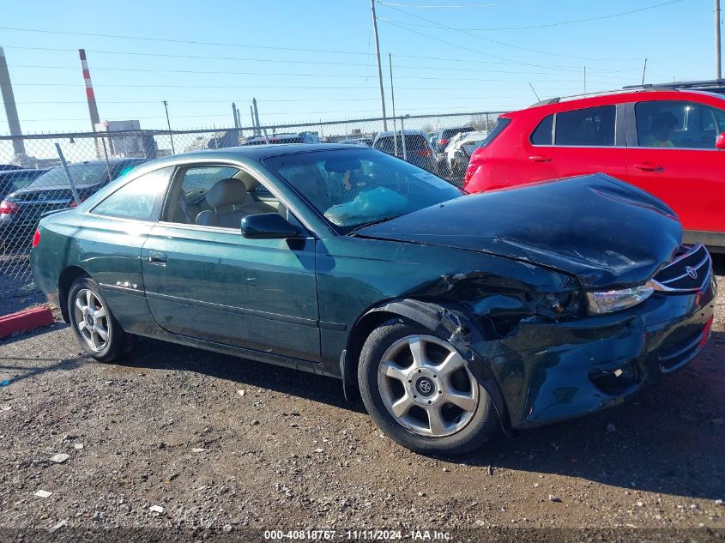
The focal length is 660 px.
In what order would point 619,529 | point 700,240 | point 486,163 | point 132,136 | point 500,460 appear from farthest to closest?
point 132,136 > point 486,163 > point 700,240 > point 500,460 > point 619,529

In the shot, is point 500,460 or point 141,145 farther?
point 141,145

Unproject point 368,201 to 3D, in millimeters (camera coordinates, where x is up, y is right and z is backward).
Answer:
(438, 37, -4113)

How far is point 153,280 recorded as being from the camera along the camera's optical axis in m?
4.48

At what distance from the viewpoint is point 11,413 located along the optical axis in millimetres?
4469

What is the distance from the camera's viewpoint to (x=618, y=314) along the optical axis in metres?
2.96

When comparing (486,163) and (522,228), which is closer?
(522,228)

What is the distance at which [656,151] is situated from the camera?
19.7ft

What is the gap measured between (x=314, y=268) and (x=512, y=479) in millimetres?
1486

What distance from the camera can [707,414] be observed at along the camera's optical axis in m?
3.42

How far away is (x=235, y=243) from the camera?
160 inches

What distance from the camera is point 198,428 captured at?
3951 millimetres

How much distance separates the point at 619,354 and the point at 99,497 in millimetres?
2577

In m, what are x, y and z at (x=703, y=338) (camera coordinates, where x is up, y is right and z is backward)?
(-0.35, 1.78, -3.44)

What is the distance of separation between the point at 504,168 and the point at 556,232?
3669 mm

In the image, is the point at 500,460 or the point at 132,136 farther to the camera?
the point at 132,136

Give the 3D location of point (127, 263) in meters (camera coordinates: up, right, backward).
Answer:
(0.05, -1.65, -4.64)

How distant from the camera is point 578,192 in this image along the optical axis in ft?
12.8

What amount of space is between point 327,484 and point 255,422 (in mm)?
904

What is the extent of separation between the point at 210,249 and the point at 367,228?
42.8 inches

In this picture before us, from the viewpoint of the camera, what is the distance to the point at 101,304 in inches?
199

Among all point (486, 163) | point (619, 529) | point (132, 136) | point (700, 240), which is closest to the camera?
point (619, 529)

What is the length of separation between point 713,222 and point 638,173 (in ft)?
2.54
